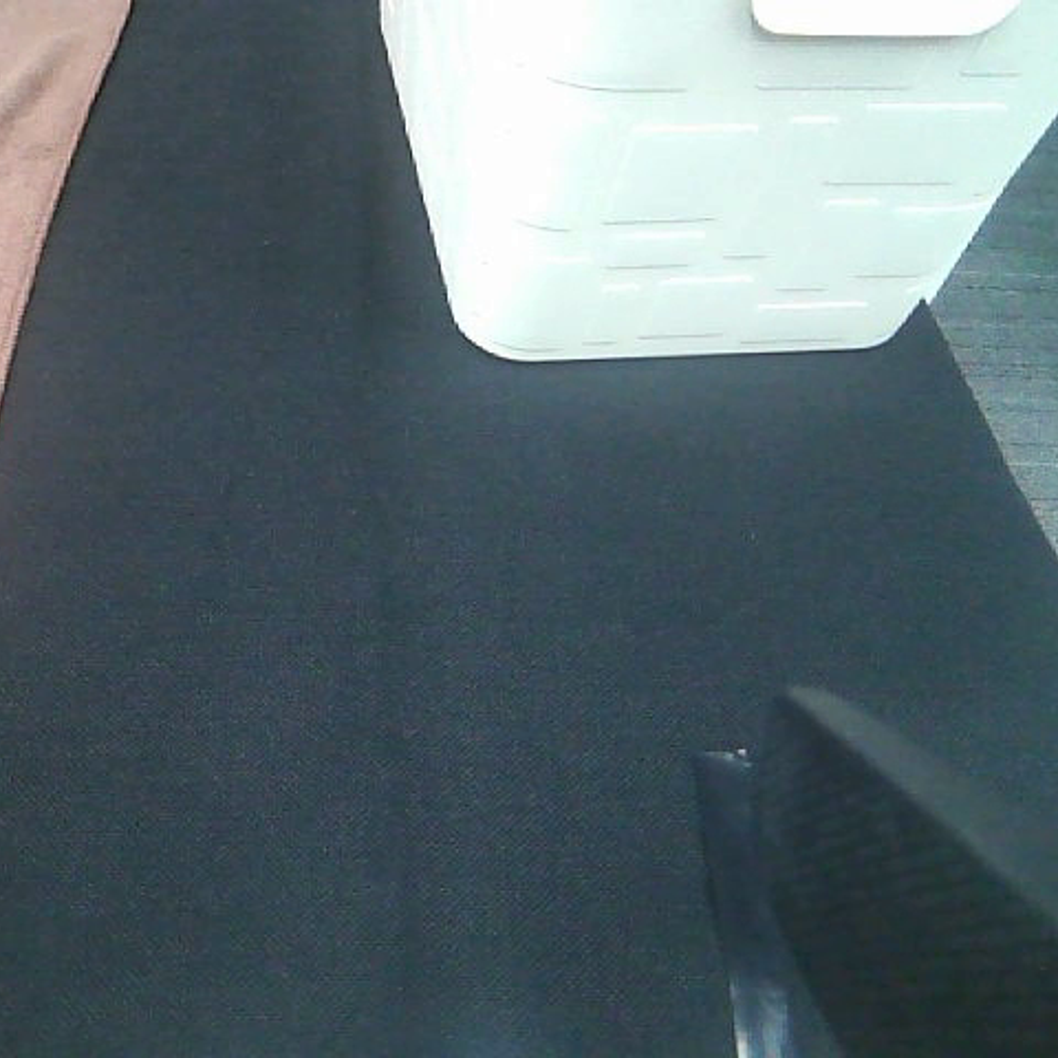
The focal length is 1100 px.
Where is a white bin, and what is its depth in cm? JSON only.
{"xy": [702, 199], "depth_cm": 40.9}
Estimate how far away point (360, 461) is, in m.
0.44
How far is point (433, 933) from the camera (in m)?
0.34
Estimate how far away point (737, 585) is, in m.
0.42
